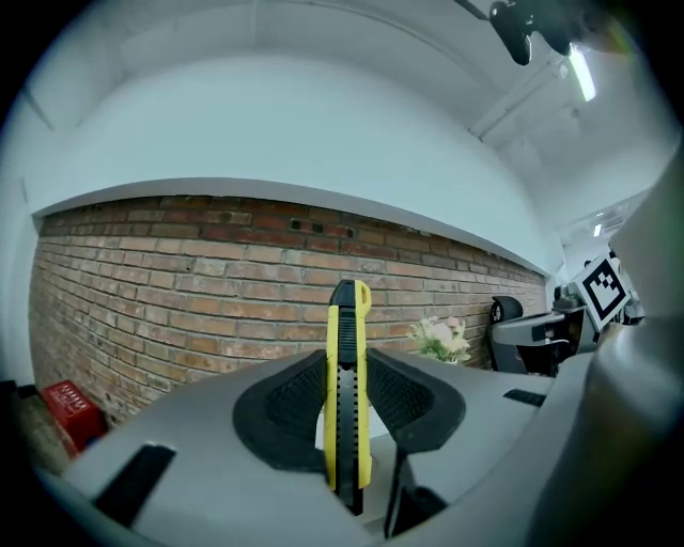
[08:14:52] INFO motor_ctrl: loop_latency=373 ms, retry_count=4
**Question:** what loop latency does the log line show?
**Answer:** 373 ms

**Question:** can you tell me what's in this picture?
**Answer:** a gripper with dark fingertips holds a yellow and black utility knife in front of a brick wall, with some pale flowers and a red box in the background.

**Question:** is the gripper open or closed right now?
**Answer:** it's closed around the thing it's holding.

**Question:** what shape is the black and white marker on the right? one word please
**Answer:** square

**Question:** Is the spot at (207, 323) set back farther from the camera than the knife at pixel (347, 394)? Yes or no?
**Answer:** Yes

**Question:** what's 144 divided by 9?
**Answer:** it's 16

